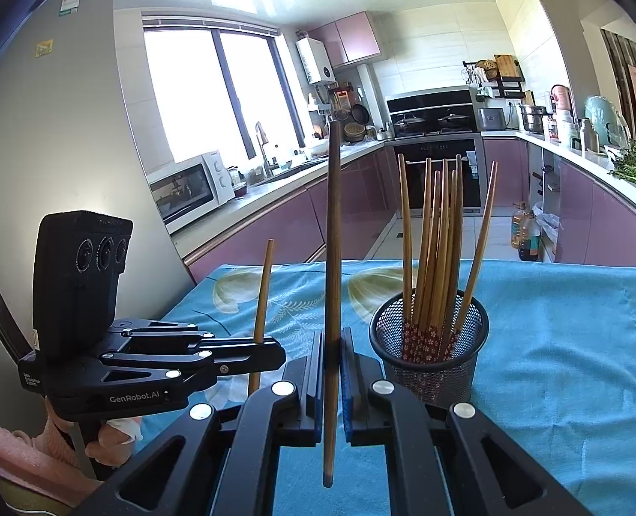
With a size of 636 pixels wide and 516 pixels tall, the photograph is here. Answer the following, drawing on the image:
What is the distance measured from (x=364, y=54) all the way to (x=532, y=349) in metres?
2.88

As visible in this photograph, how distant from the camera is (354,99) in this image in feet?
8.34

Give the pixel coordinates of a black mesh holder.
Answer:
[430,354]

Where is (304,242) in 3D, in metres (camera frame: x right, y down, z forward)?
(-0.063, -0.071, 1.235)

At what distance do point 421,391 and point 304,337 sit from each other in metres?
0.21

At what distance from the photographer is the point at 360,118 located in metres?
2.60

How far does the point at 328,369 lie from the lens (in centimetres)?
10.4

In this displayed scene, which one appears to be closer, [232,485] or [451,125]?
[232,485]

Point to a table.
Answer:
[585,328]

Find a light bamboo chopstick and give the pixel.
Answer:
(262,294)

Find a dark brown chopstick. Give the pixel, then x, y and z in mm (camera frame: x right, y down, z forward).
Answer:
(333, 256), at (6, -1, 101)

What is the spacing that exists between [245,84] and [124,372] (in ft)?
7.53

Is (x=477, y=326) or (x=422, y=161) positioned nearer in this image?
(x=477, y=326)

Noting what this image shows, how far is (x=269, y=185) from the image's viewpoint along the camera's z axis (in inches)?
50.87

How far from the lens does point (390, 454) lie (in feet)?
0.18

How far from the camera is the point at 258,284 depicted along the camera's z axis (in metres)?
0.50

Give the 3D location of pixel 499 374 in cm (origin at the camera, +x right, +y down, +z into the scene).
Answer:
(17.6, 11.2, 19.3)

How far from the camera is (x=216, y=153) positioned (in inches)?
40.90

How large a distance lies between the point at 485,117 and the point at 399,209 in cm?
126.9

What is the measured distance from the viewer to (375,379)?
0.08 metres

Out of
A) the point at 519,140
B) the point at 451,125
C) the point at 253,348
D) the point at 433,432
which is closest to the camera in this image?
the point at 433,432
